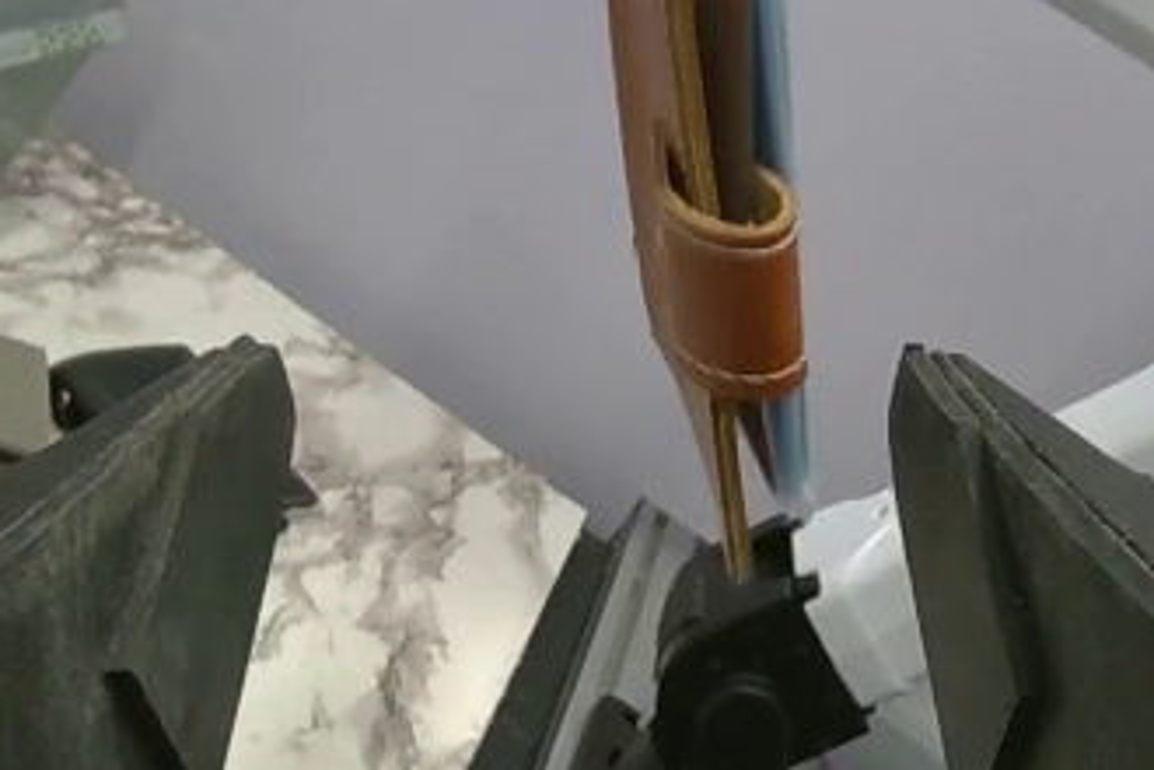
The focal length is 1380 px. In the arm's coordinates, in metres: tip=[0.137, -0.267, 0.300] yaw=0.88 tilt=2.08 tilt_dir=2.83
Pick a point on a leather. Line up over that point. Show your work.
Leather: at (711, 211)
Going straight down, the gripper lands: below the image
Gap right in the image ≈ 0.004 m
Gap up in the image ≈ 0.017 m
Image right, in the arm's axes = (cos(yaw), sin(yaw)) = (cos(0.88), sin(0.88)) = (0.637, 0.771)
Image up, in the arm's axes = (-sin(yaw), cos(yaw)) = (-0.771, 0.637)
Move = gap right · image right + gap up · image up = 0.004 · (0.637, 0.771) + 0.017 · (-0.771, 0.637) = (-0.011, 0.014) m
Goal = tip + move = (0.137, -0.267) + (-0.011, 0.014) = (0.126, -0.253) m
Length of the move = √((-0.011)² + 0.014²) = 0.018 m
Lined up already (within 0.02 m)? 0.018 < 0.02, so yes
